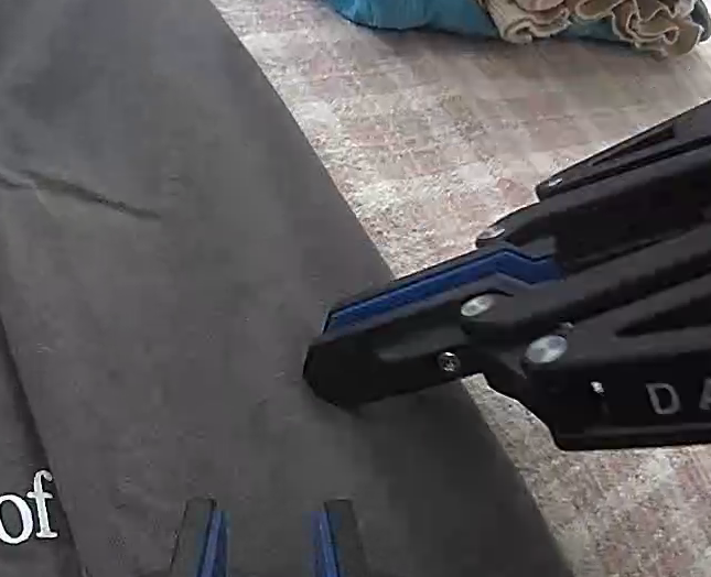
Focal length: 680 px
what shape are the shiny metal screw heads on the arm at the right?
they're round.
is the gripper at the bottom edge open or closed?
it's open
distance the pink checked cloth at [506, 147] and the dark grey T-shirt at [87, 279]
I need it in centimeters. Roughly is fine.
Around 18 cm.
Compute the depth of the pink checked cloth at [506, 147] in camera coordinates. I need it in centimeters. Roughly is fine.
I'd say 27 cm.
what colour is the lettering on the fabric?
the lettering is white.
